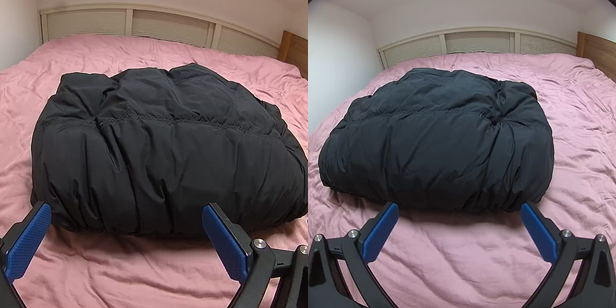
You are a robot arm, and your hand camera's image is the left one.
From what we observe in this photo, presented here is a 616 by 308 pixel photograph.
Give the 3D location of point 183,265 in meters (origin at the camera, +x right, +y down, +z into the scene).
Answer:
(0.048, 0.161, 0.234)

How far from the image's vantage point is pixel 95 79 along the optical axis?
0.331 meters

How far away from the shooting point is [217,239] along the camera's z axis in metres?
0.093

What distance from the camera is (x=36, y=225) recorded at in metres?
0.082

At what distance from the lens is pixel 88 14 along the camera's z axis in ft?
3.740

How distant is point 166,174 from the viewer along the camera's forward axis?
20.5 centimetres

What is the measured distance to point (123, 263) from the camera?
223 mm

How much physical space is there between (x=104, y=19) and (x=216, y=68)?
1.005 meters

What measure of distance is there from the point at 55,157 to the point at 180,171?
14.6 cm

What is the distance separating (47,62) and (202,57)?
2.877ft

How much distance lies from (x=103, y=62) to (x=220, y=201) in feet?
2.480

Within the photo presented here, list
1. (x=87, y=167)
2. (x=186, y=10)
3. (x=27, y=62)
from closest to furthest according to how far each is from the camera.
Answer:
(x=87, y=167) < (x=27, y=62) < (x=186, y=10)

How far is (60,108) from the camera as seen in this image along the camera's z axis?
0.288m

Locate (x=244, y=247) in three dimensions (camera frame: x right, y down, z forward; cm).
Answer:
(4.3, 4.2, 7.0)

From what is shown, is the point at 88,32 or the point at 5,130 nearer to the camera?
the point at 5,130

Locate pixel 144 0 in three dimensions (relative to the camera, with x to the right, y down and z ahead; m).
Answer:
(-0.019, -1.203, 1.093)

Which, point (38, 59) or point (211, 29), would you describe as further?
point (211, 29)

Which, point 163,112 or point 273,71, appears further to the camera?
point 273,71

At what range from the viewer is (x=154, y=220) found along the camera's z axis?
208 millimetres

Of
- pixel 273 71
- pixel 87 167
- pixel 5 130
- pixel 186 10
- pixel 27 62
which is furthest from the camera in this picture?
pixel 186 10

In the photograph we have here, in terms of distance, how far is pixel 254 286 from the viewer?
4.7cm

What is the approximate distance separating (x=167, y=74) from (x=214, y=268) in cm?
35.4

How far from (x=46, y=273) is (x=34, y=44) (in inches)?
66.74
